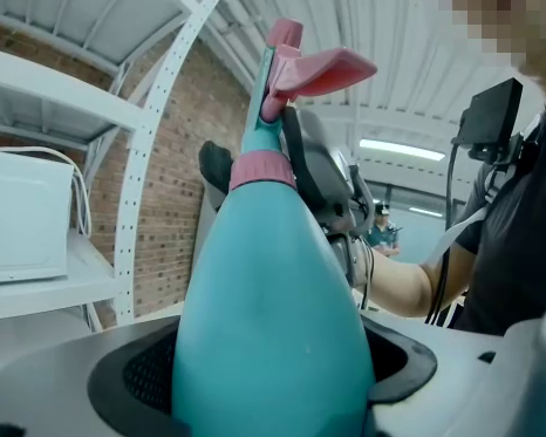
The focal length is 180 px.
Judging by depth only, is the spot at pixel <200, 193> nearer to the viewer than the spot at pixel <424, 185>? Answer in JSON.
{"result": true}
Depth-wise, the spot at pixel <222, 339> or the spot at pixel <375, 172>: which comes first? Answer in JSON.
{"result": "spot at pixel <222, 339>"}
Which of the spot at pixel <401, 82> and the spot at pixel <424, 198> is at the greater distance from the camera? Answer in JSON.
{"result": "spot at pixel <424, 198>"}
